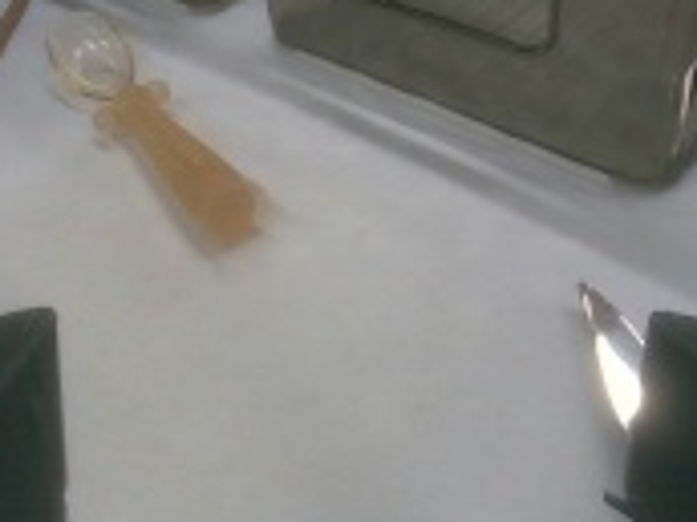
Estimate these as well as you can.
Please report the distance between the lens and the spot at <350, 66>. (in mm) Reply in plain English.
The camera is 293mm from the spot at <350, 66>.

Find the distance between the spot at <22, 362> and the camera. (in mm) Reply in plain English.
The depth is 82mm.

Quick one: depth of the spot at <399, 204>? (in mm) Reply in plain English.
Looks like 248mm.

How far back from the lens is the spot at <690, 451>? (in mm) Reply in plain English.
It's about 91mm away.

